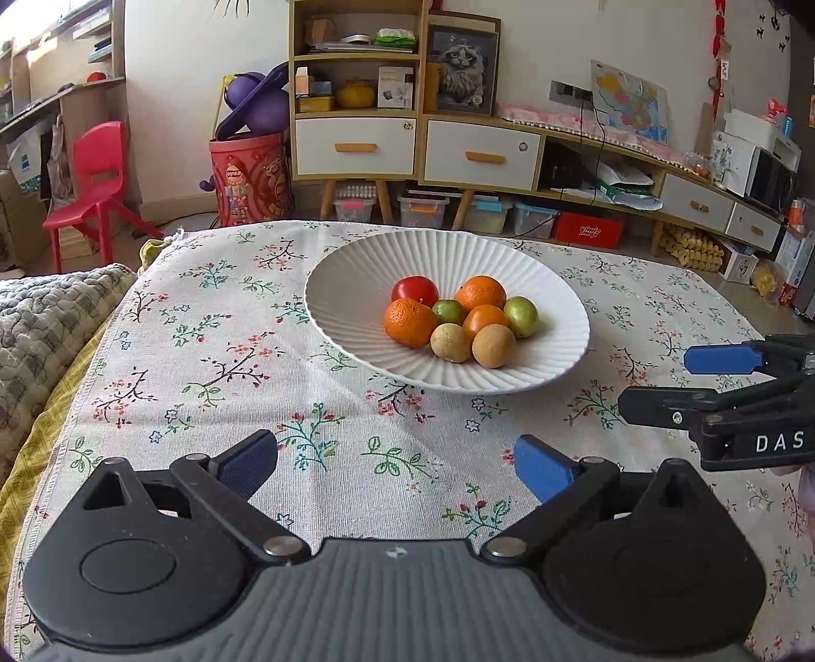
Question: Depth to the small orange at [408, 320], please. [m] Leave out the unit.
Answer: 0.245

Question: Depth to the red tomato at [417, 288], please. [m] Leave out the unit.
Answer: 0.282

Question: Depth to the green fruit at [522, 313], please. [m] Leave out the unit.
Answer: 0.258

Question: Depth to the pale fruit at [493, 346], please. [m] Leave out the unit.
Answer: 0.226

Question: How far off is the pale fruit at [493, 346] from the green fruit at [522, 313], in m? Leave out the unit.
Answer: 0.049

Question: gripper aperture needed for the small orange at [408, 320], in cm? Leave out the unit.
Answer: 3.4

